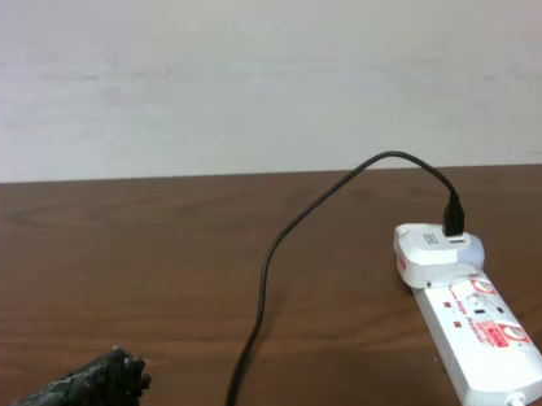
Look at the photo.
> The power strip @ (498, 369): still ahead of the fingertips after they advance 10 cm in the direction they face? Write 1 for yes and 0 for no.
1
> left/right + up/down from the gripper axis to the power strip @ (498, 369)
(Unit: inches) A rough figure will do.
4 in to the right, 5 in down
